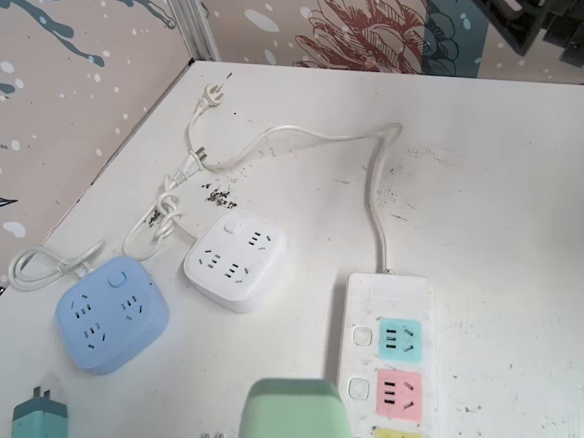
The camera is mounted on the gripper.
**What distance separates the strip at x=389, y=369 from the camera? [mm]**
Depth: 288 millimeters.

**Is the green plug at x=296, y=436 farther from the camera than the surface at x=215, y=241? Reply YES or NO.**
NO

**need distance the green plug at x=296, y=436 to the strip at x=389, y=369
[mm]**
About 243 millimeters.

**I'm trying to figure out if the surface at x=275, y=335 or the surface at x=367, y=5 is closer to the camera. Which?**
The surface at x=275, y=335 is closer.

**Based on this photo, what's the distance between the surface at x=536, y=298 and the surface at x=317, y=401? [mm]**
Estimated: 331 millimeters.

**What's the straight distance from the surface at x=567, y=18 over to the surface at x=215, y=241? [mm]**
Around 332 millimeters.

**Depth estimate for the surface at x=567, y=18, please. [mm]**
It's 198 millimeters away.

